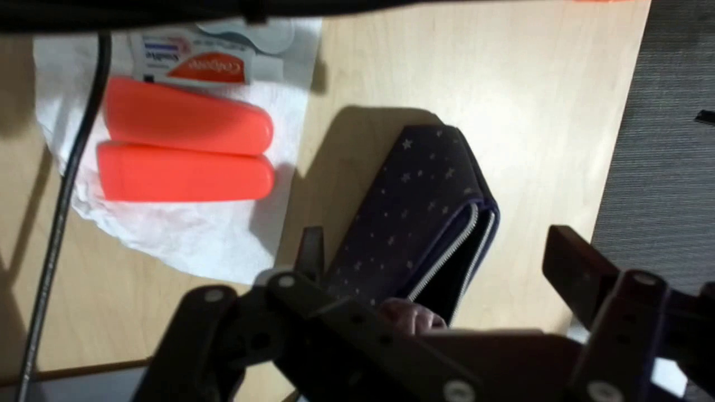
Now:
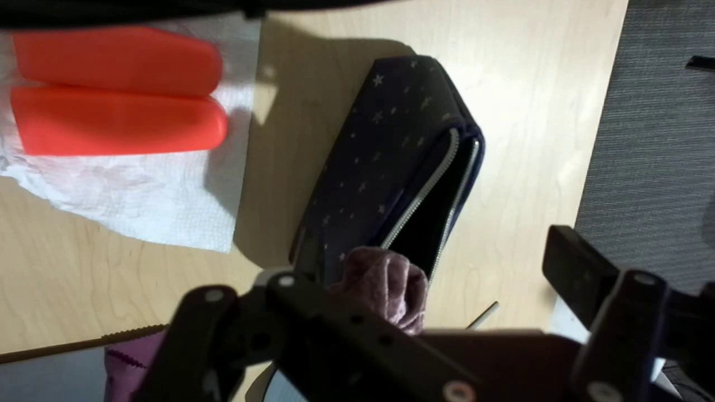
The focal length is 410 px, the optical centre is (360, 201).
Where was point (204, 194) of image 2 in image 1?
[248, 236]
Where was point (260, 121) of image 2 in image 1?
[302, 175]
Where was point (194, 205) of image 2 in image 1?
[239, 245]
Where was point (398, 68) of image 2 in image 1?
[425, 135]
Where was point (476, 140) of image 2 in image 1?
[492, 212]
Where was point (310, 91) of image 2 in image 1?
[347, 150]
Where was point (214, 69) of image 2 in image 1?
[267, 133]
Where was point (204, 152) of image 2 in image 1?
[252, 201]
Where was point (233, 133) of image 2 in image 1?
[278, 185]
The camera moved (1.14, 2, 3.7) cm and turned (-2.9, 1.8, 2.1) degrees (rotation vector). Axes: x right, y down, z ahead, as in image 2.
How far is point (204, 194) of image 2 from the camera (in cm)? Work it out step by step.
Match in image 1: (248, 236)
Lens distortion: small
With the camera's turn undone = (248, 236) rotated by (2.9, -1.8, -2.1) degrees = (235, 220)
Disparity in x = 235 - 204 = 31 px
Pixels from centre = 235 - 360 = -125 px
Depth = (focal length × move right - pixels from centre × move ahead) / disparity = (410 × 1.14 - (-125) × 3.7) / 31 = (467.4 - (-462.5)) / 31 = 929.9 / 31 = 30.0 cm
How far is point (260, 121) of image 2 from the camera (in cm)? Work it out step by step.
Match in image 1: (302, 175)
Lens distortion: small
With the camera's turn undone = (302, 175) rotated by (2.9, -1.8, -2.1) degrees = (287, 156)
Disparity in y = 156 - 121 = 35 px
Pixels from centre = 156 - 201 = -45 px
Depth = (focal length × move down - pixels from centre × move ahead) / disparity = (410 × 2 - (-45) × 3.7) / 35 = (820 - (-166.5)) / 35 = 986.5 / 35 = 28.2 cm
